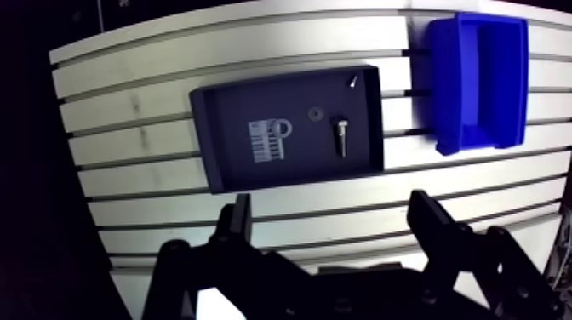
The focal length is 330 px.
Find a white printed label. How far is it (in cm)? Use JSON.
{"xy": [269, 130], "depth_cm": 38.3}
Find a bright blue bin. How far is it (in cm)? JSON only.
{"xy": [479, 41], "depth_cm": 33.8}
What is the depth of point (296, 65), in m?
0.36
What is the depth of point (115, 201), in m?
0.43
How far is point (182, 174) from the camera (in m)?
0.41
